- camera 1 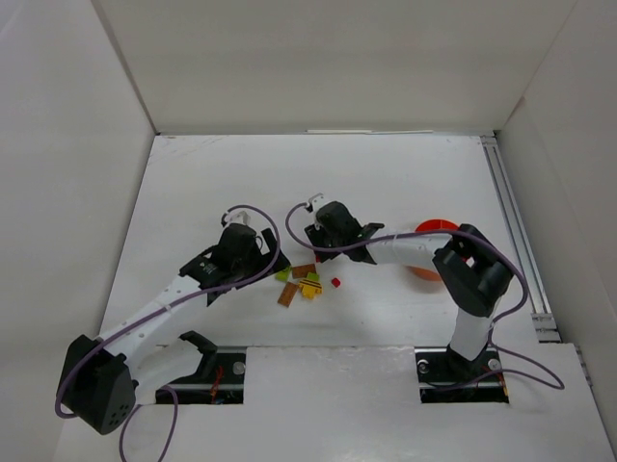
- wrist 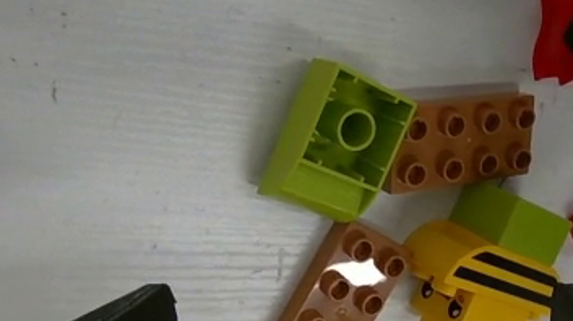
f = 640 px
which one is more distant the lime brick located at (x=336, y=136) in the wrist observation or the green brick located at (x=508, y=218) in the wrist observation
The green brick.
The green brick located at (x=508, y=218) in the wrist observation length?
About 0.044m.
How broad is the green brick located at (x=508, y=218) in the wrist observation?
About 0.019m.
